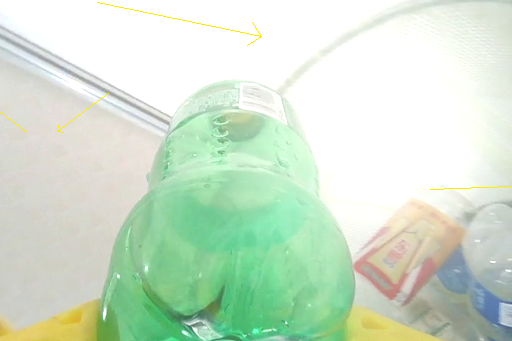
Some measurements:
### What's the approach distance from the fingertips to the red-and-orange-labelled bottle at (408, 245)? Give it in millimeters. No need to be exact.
In the gripper's forward direction, the gap from the tips to the red-and-orange-labelled bottle at (408, 245) measures 200 millimetres.

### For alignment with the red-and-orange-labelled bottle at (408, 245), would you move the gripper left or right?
The side of the gripper that the red-and-orange-labelled bottle at (408, 245) is on is the right.

